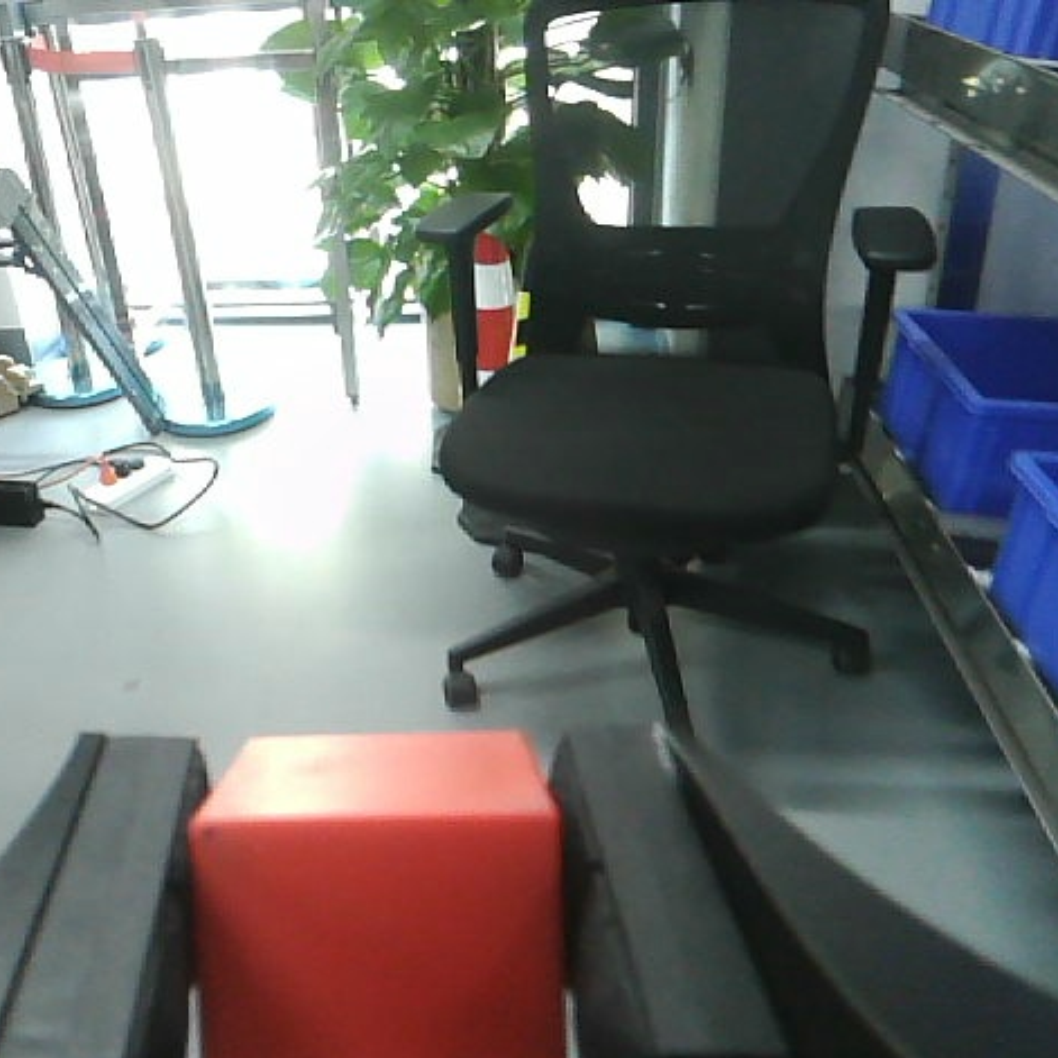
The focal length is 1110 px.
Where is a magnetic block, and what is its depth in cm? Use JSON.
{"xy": [376, 922], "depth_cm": 9.0}
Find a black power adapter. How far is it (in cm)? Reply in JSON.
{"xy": [3, 497], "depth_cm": 223.6}
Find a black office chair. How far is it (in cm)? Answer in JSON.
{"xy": [645, 441], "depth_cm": 136.0}
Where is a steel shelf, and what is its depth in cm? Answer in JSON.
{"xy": [964, 616], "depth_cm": 122.4}
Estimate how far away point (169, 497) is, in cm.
230.0
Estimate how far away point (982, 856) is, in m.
1.302
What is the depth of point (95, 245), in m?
2.467
